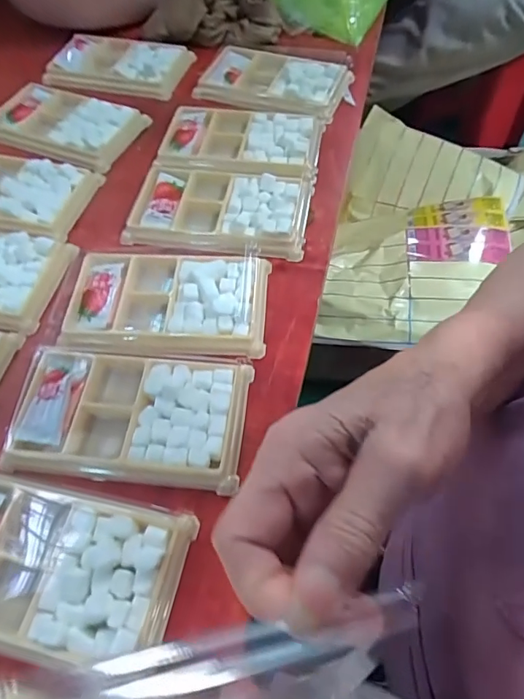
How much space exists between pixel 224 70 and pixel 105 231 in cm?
21.1

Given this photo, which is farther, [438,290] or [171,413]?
[438,290]

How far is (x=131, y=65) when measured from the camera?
1.557 feet

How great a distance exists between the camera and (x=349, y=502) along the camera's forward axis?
0.158m

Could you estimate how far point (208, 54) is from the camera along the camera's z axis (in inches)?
19.46

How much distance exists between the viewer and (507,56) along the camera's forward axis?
2.897 feet

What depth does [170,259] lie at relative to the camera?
0.343 meters

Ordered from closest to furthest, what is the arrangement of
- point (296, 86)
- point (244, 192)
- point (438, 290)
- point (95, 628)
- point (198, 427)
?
point (95, 628) < point (198, 427) < point (244, 192) < point (296, 86) < point (438, 290)

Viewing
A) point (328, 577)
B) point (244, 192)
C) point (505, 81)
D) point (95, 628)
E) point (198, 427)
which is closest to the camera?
point (328, 577)

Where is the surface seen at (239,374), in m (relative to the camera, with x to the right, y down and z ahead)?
(-0.014, 0.015, 0.293)

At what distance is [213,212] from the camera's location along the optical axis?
378mm

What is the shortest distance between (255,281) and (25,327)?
15.9 centimetres

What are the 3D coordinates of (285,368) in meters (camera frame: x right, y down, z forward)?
(0.015, 0.012, 0.307)

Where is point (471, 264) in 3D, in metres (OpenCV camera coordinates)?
(0.346, -0.141, 0.798)

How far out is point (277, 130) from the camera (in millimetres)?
408

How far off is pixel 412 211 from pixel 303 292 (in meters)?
0.642

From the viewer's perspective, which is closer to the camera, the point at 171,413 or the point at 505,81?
the point at 171,413

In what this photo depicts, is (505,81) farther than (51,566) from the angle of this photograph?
Yes

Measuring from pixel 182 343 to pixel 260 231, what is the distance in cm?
10.3

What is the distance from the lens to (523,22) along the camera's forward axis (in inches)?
31.29

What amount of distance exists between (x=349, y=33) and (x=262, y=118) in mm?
187

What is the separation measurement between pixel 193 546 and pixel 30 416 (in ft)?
0.401

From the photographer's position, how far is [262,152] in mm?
402
